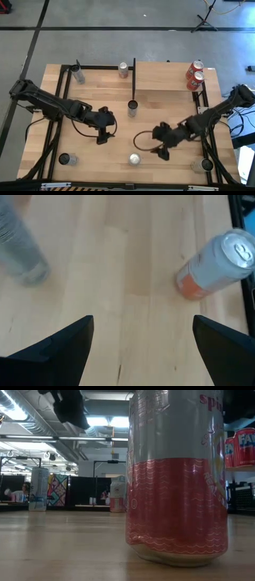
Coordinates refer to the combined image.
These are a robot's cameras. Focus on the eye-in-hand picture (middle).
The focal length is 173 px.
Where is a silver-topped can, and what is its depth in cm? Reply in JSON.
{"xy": [218, 262], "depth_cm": 20.5}
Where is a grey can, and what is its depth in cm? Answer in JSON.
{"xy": [10, 240], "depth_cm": 16.7}
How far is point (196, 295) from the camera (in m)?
0.281
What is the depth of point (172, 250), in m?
0.333
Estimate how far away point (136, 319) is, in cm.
28.1
